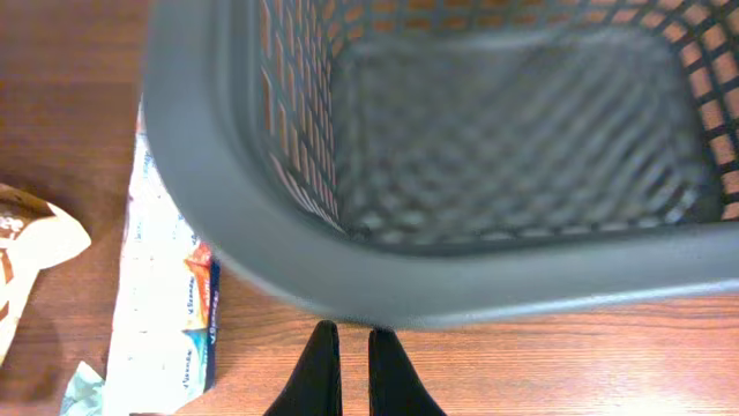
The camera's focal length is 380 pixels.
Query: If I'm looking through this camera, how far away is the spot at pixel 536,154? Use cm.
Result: I'd estimate 37 centimetres.
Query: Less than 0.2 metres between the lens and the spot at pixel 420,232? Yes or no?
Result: no
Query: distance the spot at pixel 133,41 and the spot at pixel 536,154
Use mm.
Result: Roughly 457 millimetres.
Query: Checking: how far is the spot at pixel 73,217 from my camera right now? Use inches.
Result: The camera is 15 inches from the spot at pixel 73,217.
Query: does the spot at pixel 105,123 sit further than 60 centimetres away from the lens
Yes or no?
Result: no
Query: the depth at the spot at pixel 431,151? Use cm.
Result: 36 centimetres.
